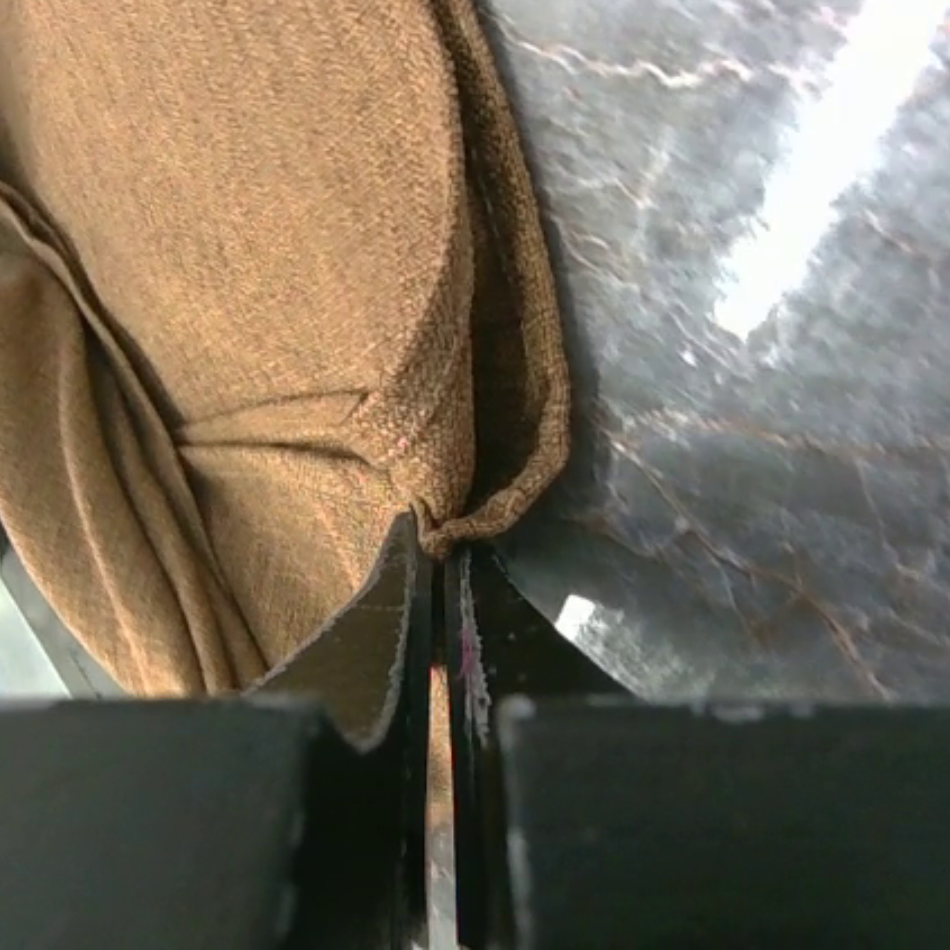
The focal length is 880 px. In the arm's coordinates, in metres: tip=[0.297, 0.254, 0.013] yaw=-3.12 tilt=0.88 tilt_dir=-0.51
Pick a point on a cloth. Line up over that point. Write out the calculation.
Cloth: pixel (252, 322)
Where the gripper would land: (460, 527)
Gap right in the picture ~ -0.058 m
Gap up in the picture ~ 0.022 m
Picture right, in the arm's axes = (cos(yaw), sin(yaw)) = (cos(-3.12), sin(-3.12)) = (-1.000, -0.022)
Picture up, in the arm's axes = (-sin(yaw), cos(yaw)) = (0.022, -1.000)
Move = gap right * picture right + gap up * picture up = -0.058 * (-1.000, -0.022) + 0.022 * (0.022, -1.000) = (0.058, -0.021) m
Goal = tip + move = (0.297, 0.254) + (0.058, -0.021) = (0.355, 0.233) m
Distance to move = sqrt(0.058**2 + (-0.021)**2) = 0.062 m
Lined up before moving (within 0.02 m)? 0.062 >= 0.02, so no
